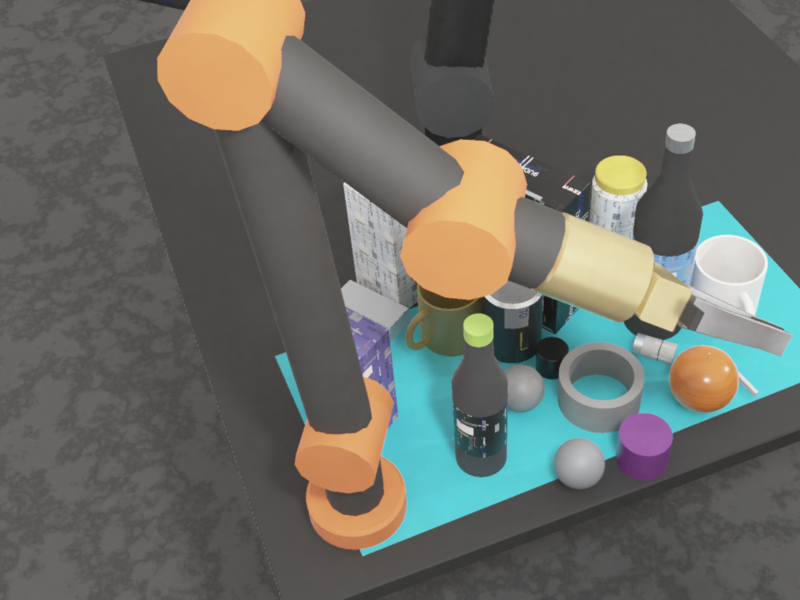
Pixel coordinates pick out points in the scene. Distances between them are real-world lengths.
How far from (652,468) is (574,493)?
3.55 inches

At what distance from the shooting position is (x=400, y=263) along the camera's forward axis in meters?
1.387

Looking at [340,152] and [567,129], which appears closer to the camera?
[340,152]

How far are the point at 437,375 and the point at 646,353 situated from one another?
0.256 meters

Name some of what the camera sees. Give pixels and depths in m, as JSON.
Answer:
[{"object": "cylinder", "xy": [643, 446], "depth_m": 1.232}]

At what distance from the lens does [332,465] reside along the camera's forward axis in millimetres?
1118

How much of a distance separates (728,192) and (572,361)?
0.421m

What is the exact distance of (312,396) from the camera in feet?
3.483

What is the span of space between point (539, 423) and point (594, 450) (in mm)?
106

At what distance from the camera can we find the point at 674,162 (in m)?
1.211

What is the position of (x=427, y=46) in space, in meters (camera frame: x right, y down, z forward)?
(0.034, -0.321, 1.413)

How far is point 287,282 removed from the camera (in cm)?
94.4

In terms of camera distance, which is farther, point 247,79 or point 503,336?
point 503,336

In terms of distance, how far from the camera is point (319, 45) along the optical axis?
1872 millimetres

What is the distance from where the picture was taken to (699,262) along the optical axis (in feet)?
4.553

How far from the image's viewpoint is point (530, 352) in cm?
137.2

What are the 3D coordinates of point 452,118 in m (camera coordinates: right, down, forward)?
(0.068, -0.233, 1.435)
